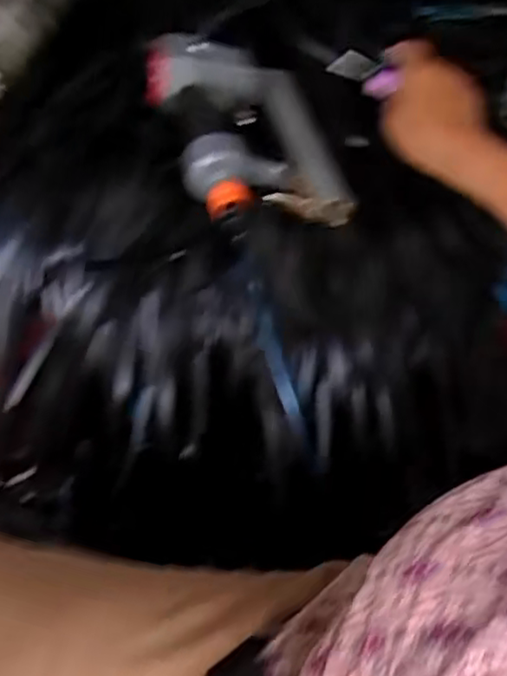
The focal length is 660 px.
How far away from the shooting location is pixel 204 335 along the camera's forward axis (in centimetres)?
54.8

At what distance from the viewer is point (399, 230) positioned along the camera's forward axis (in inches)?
22.97

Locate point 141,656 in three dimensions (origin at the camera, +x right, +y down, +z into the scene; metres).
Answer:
(-0.068, 0.193, 0.396)

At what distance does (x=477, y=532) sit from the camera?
0.25m

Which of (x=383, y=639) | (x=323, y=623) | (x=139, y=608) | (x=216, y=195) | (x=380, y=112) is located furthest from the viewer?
(x=380, y=112)

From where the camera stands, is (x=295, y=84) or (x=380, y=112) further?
(x=295, y=84)

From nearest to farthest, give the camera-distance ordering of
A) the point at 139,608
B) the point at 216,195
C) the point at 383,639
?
1. the point at 383,639
2. the point at 139,608
3. the point at 216,195

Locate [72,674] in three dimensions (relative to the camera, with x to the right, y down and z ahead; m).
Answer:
(-0.106, 0.198, 0.383)

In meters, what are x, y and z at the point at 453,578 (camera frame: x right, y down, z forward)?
(0.075, 0.090, 0.244)

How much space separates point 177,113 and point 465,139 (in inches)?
11.52

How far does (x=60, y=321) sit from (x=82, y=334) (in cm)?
2.2

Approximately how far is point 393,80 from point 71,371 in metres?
0.41

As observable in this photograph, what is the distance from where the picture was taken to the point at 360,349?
53.1 cm

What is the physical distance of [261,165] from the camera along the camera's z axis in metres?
0.59

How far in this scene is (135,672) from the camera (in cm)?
39.2

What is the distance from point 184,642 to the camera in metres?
0.40

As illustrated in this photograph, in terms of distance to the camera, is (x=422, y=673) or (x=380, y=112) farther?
(x=380, y=112)

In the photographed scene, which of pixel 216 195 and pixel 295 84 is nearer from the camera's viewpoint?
pixel 216 195

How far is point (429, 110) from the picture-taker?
2.004 ft

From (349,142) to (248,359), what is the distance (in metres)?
0.27

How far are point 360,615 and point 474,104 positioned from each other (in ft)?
1.62

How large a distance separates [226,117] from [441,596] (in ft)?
1.74

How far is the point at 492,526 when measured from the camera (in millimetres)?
251
